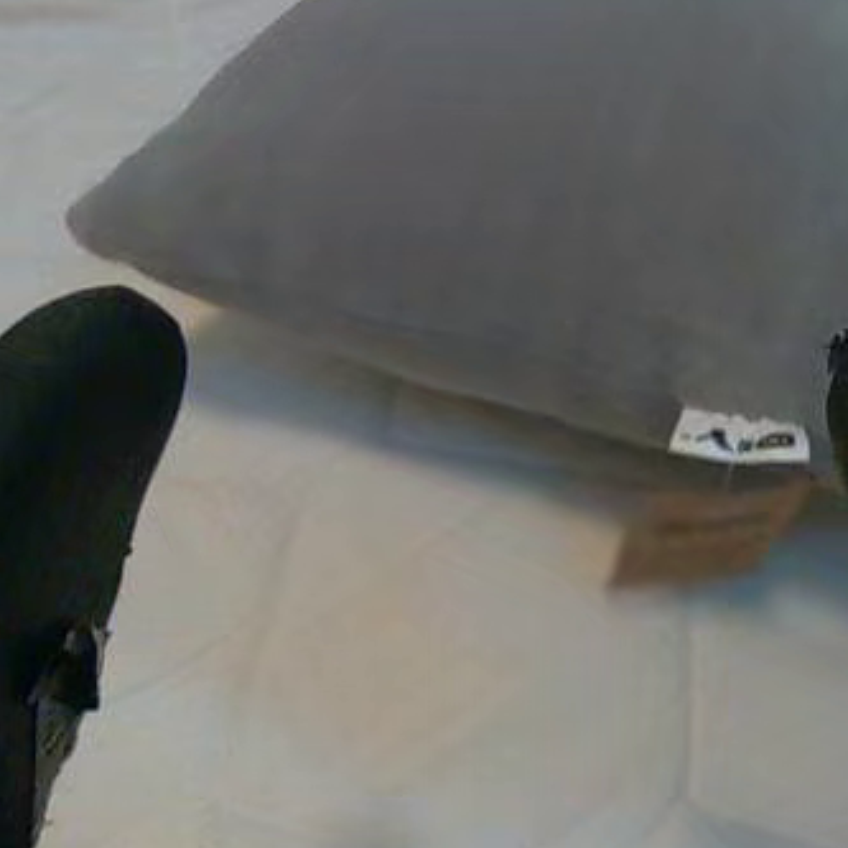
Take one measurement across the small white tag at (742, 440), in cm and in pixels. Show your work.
Physical span ≈ 2.8 cm
Edges: (672, 430), (808, 450)
Span in the image = √((808 − 672)² + (450 − 430)²) = 137 px
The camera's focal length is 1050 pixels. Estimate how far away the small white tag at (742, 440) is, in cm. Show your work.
Depth = focal length × physical span / span in the image = 1050 × 2.8 / 137 = 21.5 cm
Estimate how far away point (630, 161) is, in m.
0.222
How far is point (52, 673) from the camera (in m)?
0.074
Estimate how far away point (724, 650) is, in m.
0.265
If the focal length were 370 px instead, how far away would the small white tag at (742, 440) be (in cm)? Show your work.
Depth = focal length × physical span / span in the image = 370 × 2.8 / 137 = 7.6 cm
